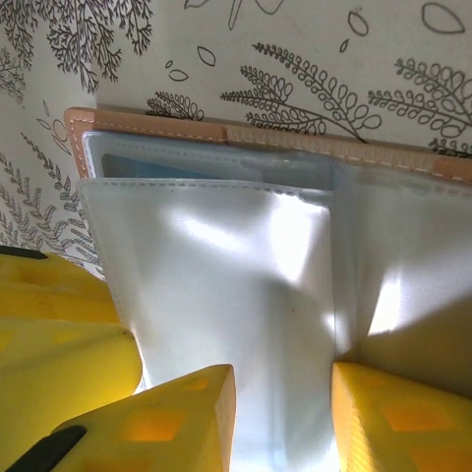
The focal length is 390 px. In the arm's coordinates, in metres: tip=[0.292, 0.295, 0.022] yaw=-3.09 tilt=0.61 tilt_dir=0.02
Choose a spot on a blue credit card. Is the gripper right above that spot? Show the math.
Blue credit card: pixel (116, 166)
Where the gripper would land: (295, 370)
Gap right in the picture: about -0.061 m
Gap up in the picture: about 0.044 m
Picture right, in the arm's axes = (cos(yaw), sin(yaw)) = (cos(-3.09), sin(-3.09)) = (-0.999, -0.052)
Picture up, in the arm's axes = (-sin(yaw), cos(yaw)) = (0.052, -0.999)
Move = gap right * picture right + gap up * picture up = -0.061 * (-0.999, -0.052) + 0.044 * (0.052, -0.999) = (0.063, -0.041) m
New position = tip + move = (0.292, 0.295) + (0.063, -0.041) = (0.355, 0.254) m
Distance to move = sqrt(0.063^2 + (-0.041)^2) = 0.075 m
Lined up (within 0.02 m)? 0.075 >= 0.02, so no
